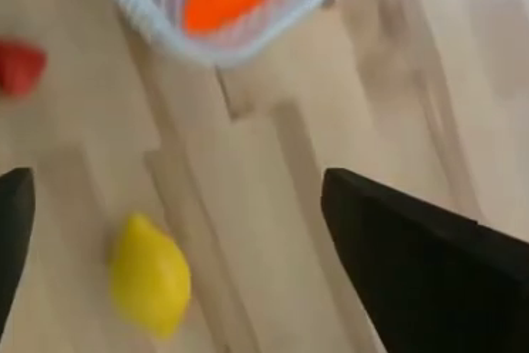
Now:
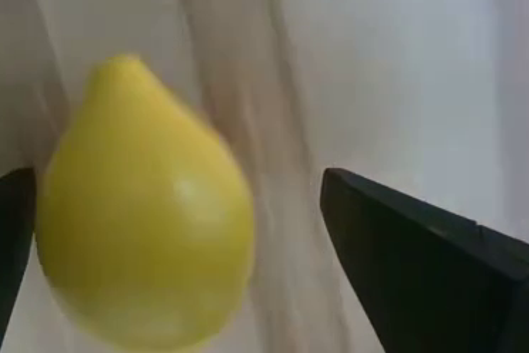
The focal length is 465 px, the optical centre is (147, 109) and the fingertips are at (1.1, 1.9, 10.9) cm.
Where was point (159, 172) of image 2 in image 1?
[152, 259]
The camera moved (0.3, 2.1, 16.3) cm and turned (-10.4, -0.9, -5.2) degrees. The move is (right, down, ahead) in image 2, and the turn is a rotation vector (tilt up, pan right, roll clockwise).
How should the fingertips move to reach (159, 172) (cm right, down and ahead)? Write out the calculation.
Match in image 1: (152, 259)
Lens distortion: small
Without the rotation = (152, 259) rotated by (10.4, 0.9, 5.2) degrees = (150, 170)
Parallax in x = 150 - 159 = -9 px, too small to triangulate
Depth ~ 8.8 cm
Right of the camera = (x - centre x) * depth / focal length = (159 - 147) * 8.8 / 465 = 0.2 cm
Down from the camera = (y - centre y) * depth / focal length = (172 - 109) * 8.8 / 465 = 1.2 cm
Offset = (right, down, depth) - fingertips = (0.2, 1.2, 8.8) - (1.1, 1.9, 10.9) = (-0.9, -0.7, -2.1) cm
Between the fingers? maybe
